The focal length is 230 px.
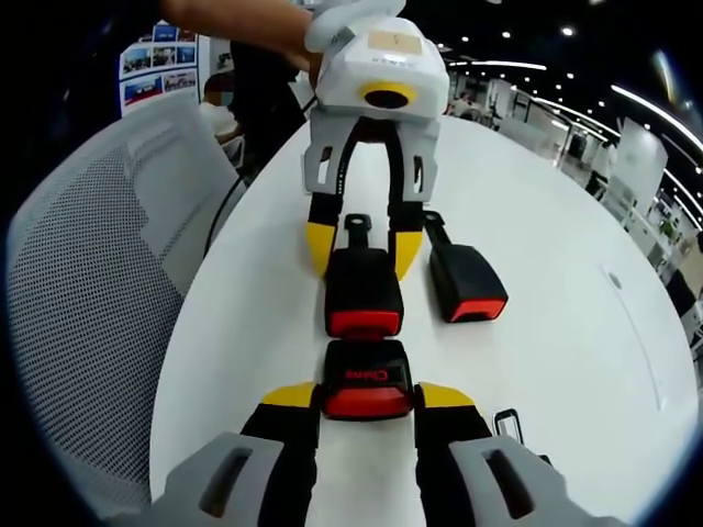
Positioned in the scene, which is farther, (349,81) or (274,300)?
(274,300)

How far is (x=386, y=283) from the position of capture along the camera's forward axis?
0.159 metres

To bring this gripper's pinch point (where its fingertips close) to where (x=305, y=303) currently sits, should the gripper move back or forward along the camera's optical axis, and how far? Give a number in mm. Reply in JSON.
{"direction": "forward", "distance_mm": 54}

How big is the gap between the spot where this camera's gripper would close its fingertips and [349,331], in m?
0.034

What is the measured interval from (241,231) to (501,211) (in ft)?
1.220

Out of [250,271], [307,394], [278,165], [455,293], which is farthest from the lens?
[278,165]

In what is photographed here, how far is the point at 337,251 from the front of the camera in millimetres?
187

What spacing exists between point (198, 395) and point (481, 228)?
0.342 meters

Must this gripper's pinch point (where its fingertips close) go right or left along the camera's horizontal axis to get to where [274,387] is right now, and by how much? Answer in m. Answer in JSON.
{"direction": "left", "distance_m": 0.059}

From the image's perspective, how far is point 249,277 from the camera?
0.641 feet

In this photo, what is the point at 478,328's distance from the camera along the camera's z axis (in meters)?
0.169

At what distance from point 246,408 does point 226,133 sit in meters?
1.768

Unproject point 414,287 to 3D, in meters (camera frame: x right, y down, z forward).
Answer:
(0.048, 0.012, 0.196)

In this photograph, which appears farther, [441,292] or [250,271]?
[250,271]

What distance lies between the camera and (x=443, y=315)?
0.172 meters

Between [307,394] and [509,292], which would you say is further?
[509,292]

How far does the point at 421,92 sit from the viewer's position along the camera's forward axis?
9.2cm

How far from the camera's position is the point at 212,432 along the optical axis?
0.103m

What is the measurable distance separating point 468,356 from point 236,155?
178.6 cm

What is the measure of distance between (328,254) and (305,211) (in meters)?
0.119

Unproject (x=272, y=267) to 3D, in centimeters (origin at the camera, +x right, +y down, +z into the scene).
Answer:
(-7.9, -0.5, 20.5)

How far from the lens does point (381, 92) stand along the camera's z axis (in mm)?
96

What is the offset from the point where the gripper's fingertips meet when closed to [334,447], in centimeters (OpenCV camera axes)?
(-1.8, 4.0, -1.7)

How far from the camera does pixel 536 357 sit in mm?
147

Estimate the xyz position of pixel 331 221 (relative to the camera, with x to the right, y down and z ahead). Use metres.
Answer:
(-0.020, -0.038, 0.167)

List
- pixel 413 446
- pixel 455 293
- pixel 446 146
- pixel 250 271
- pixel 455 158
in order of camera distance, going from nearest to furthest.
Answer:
pixel 413 446
pixel 455 293
pixel 250 271
pixel 455 158
pixel 446 146
